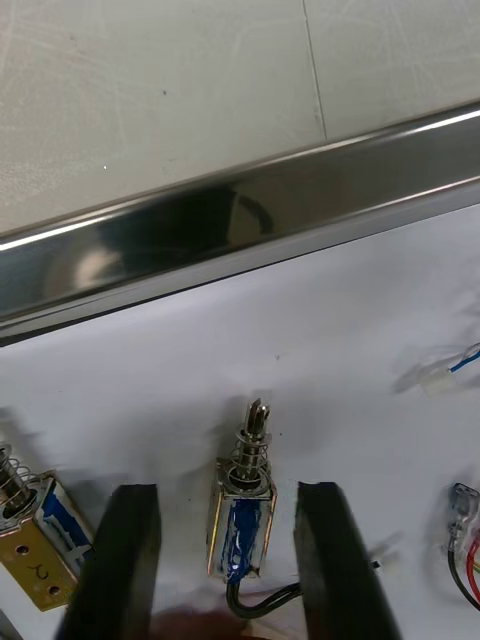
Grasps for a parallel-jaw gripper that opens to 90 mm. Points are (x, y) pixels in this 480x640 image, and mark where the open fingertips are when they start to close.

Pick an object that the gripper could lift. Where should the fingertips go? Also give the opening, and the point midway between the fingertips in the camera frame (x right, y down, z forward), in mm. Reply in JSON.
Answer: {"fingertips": [[167, 541], [303, 512]], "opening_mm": 41, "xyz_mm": [2, 63, 114]}

